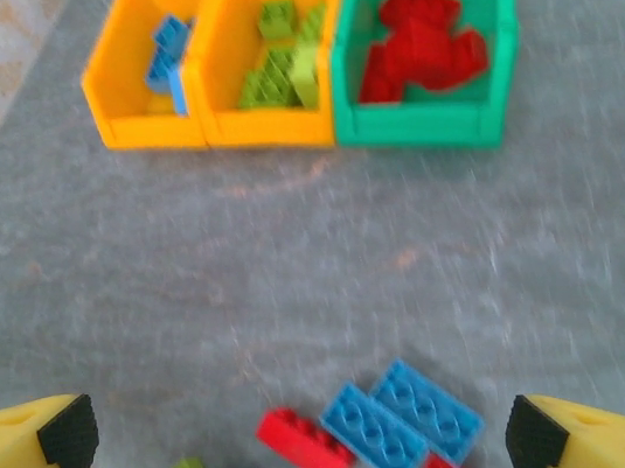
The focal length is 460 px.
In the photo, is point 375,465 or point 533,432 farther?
point 375,465

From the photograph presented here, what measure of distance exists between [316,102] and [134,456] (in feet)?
1.04

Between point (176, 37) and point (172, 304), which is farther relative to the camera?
point (176, 37)

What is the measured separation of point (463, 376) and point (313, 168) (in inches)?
8.07

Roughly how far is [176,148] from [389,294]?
0.26 meters

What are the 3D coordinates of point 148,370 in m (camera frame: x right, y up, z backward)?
(-0.138, -0.115, -0.378)

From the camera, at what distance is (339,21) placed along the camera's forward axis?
34.4cm

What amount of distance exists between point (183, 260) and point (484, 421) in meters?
0.27

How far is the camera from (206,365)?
1.192 feet

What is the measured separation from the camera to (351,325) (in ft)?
1.11

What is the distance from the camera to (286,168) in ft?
1.34

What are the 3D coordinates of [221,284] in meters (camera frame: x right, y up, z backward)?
(-0.078, -0.043, -0.386)

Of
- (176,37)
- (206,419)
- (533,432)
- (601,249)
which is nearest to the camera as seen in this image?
(533,432)

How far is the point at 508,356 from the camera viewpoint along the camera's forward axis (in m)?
0.30

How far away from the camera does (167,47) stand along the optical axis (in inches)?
17.79

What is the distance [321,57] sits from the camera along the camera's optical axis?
1.107 ft

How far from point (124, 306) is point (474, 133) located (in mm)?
328

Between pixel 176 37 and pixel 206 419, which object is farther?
pixel 176 37

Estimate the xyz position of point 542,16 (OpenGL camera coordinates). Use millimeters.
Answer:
(190, 179, -384)

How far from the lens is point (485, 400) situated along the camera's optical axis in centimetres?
29.4

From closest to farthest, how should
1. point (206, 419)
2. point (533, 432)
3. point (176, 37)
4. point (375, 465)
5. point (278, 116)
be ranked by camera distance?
1. point (533, 432)
2. point (375, 465)
3. point (206, 419)
4. point (278, 116)
5. point (176, 37)

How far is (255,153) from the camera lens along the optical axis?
425 millimetres

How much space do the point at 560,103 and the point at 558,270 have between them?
5.21 inches
